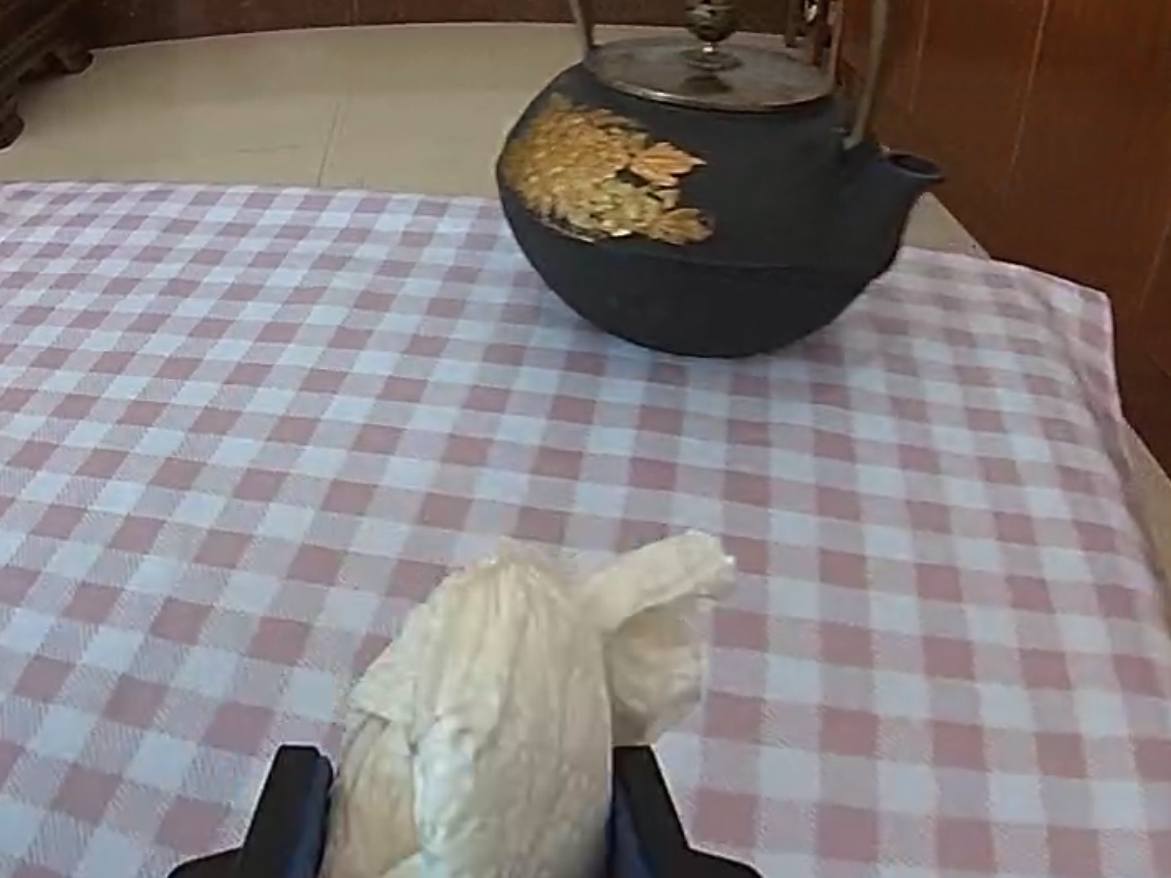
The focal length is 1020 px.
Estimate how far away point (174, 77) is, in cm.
210.4
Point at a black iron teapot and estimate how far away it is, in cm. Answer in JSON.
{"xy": [698, 196], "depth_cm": 29.2}
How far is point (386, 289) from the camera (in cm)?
39.7
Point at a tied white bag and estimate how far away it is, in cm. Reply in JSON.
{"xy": [467, 824], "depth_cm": 9.3}
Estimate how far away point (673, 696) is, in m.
0.132
